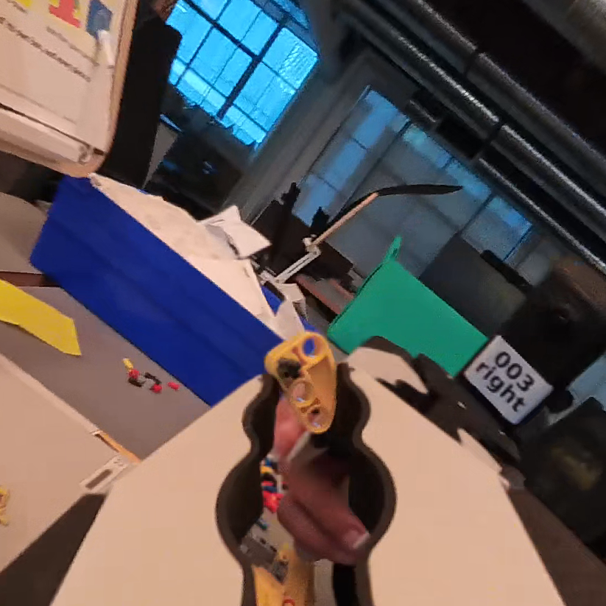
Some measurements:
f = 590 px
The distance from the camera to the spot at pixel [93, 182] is 0.622 metres.
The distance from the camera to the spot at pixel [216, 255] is 0.719 metres.
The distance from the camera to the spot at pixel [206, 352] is 0.584 metres.
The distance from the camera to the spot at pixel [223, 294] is 0.572 metres.
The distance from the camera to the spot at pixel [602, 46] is 3.601 metres.
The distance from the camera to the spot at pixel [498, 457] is 0.261 metres.
